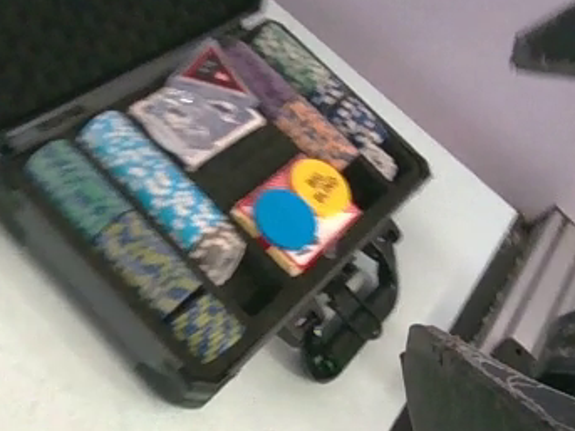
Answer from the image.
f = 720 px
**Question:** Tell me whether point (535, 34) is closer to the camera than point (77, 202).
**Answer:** yes

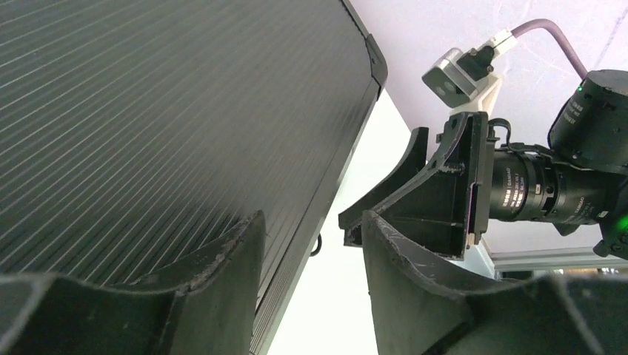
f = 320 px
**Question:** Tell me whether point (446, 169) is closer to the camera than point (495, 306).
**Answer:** no

